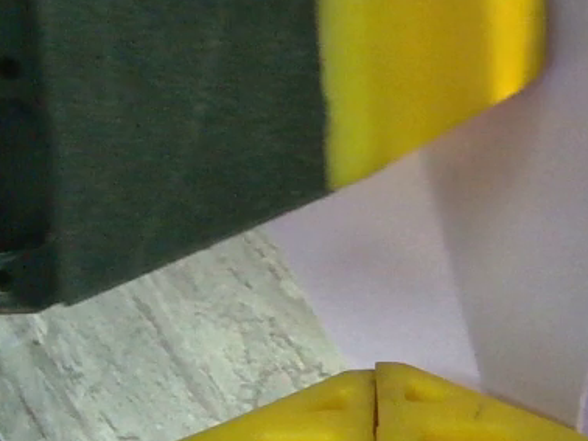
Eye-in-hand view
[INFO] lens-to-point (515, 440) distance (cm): 6.9
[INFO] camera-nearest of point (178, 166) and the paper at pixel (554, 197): point (178, 166)
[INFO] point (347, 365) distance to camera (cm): 13.4
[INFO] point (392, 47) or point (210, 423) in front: point (392, 47)
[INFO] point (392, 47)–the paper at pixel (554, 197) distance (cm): 4.3
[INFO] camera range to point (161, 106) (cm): 6.5
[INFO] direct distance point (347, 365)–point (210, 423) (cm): 6.4
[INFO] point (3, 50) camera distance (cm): 7.2
